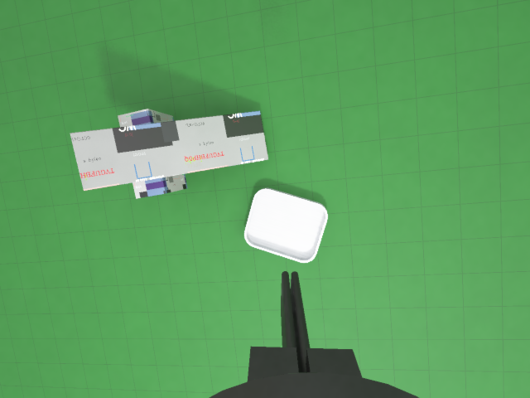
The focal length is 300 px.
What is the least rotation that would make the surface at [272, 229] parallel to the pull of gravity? 90 degrees
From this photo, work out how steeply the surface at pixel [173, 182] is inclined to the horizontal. 90 degrees
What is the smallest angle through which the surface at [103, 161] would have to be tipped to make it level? 29 degrees
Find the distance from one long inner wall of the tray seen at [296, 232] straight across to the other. 60mm
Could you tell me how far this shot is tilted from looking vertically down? 12 degrees
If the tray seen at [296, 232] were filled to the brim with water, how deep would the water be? 8mm
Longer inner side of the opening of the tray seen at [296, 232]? 74mm
